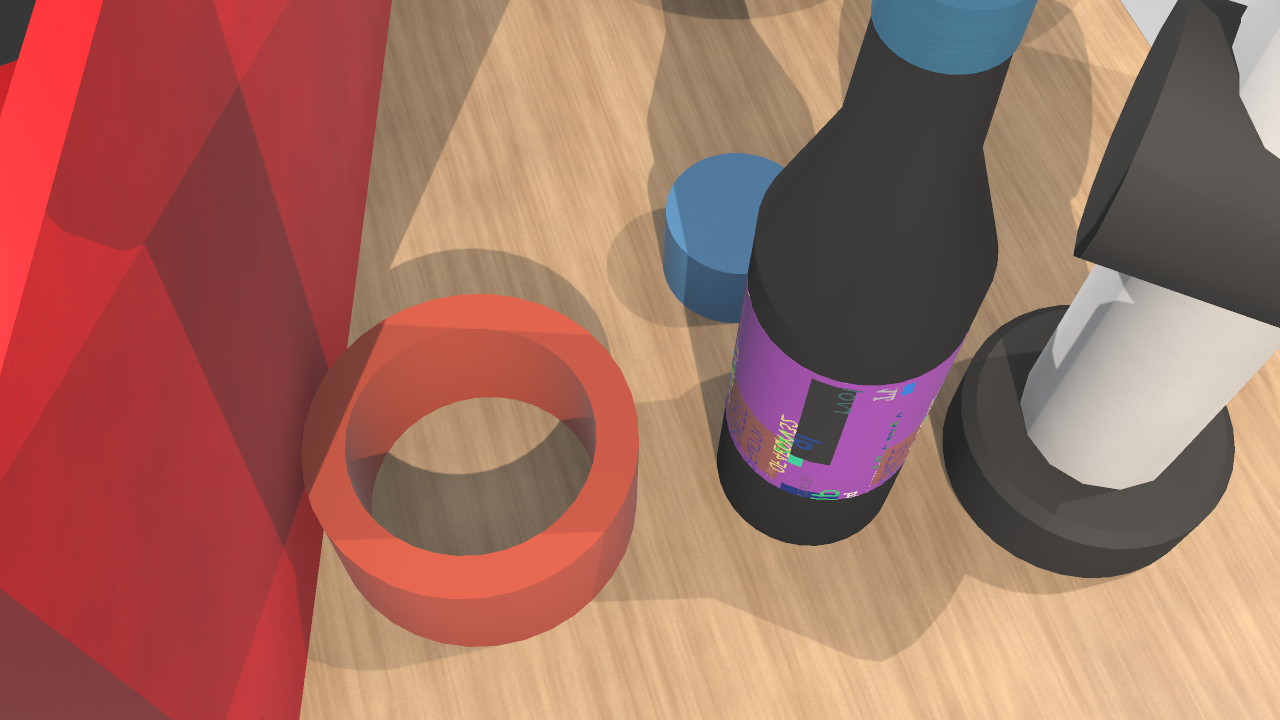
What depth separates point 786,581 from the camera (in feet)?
1.367

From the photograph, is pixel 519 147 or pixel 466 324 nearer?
pixel 466 324

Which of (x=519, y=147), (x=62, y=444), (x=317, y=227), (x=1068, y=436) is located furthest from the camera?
(x=519, y=147)

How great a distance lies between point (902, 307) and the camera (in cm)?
29.5

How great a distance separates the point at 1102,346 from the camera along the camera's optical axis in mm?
347

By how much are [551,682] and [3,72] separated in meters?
0.332

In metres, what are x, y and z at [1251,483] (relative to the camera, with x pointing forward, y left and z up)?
(0.436, -0.209, -0.042)

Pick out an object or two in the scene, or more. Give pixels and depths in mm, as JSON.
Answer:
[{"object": "cylinder", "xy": [714, 231], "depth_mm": 442}]

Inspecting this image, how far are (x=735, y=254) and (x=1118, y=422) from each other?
0.139 meters

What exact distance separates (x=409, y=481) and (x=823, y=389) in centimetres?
16.6

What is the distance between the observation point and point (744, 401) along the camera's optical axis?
0.368 m

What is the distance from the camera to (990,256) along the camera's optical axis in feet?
0.996

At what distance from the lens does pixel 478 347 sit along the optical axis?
0.415m

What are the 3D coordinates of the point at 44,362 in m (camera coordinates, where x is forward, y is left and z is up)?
(0.216, 0.101, 0.000)

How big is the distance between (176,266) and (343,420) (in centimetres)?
11.6

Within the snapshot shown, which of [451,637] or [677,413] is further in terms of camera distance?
[677,413]

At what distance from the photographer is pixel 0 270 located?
210mm

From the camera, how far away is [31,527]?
0.212 meters
